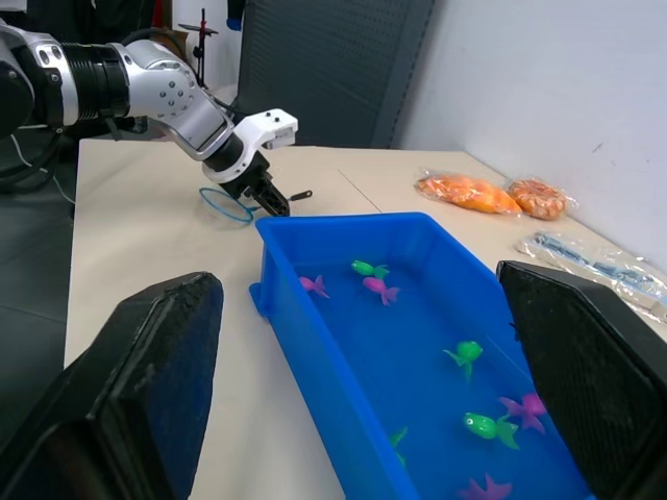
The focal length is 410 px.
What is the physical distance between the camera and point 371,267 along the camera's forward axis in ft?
1.421

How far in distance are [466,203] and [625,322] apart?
2.175 feet

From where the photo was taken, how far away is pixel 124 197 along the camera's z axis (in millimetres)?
496

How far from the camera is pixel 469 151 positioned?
941mm

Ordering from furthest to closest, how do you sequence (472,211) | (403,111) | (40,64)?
(403,111)
(472,211)
(40,64)

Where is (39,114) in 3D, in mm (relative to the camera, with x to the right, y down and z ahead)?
(-225, -102, 307)

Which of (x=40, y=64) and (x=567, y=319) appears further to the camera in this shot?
(x=40, y=64)

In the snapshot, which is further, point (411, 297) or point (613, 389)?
point (411, 297)

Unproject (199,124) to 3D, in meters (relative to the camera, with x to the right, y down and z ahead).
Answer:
(-0.132, -0.121, 0.400)

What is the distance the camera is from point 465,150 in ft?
3.116

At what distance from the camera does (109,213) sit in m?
0.463

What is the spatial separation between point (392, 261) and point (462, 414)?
7.44 inches

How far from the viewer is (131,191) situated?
510 mm

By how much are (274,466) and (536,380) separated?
22.6 cm

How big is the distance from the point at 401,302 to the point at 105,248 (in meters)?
0.304

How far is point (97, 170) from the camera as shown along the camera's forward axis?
542 mm

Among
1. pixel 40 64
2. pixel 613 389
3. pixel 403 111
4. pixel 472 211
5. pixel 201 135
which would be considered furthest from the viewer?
pixel 403 111

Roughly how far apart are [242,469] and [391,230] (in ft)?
0.867

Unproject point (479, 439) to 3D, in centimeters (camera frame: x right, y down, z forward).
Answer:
(10.5, 13.8, 29.1)

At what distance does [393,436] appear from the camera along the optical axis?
28.7 cm

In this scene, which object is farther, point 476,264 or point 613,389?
point 476,264

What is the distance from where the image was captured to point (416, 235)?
0.445 meters

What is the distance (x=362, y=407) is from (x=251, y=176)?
318 mm
